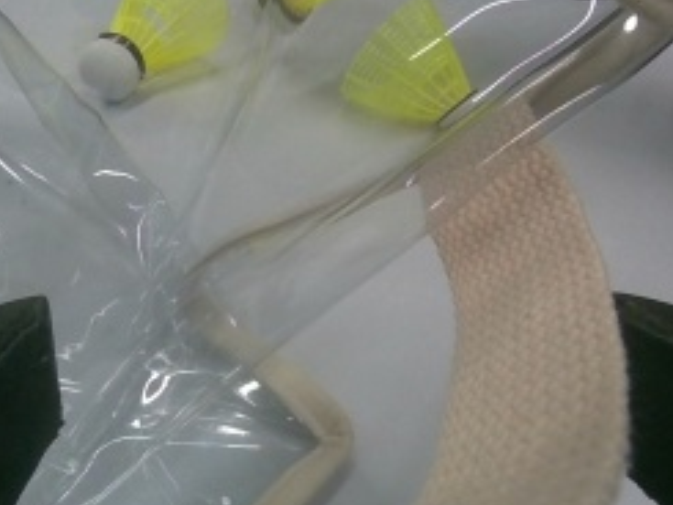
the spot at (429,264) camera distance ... 24 centimetres
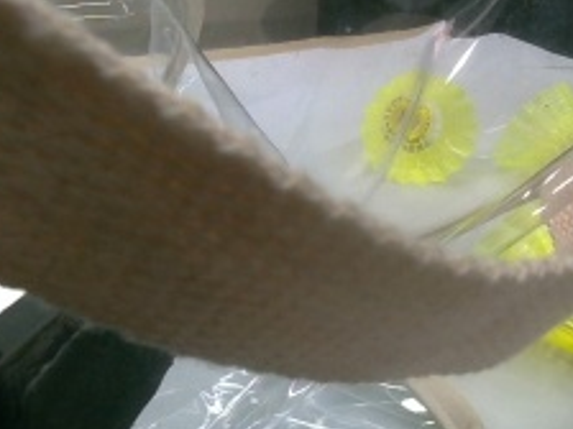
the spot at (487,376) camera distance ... 19 centimetres
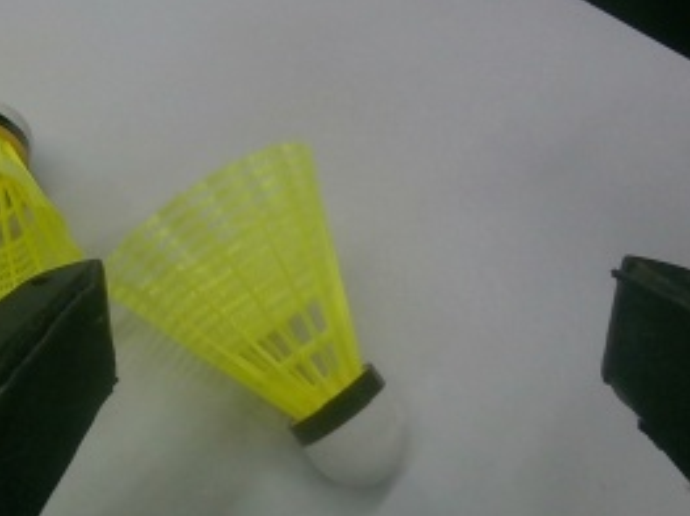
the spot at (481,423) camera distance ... 17 centimetres
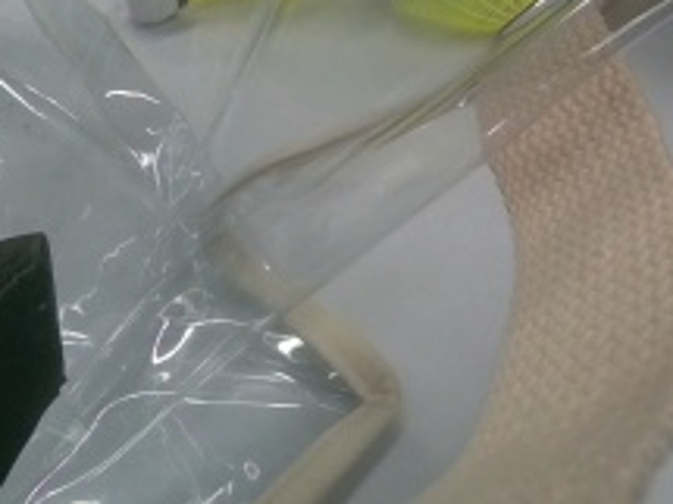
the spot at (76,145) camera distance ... 22 centimetres
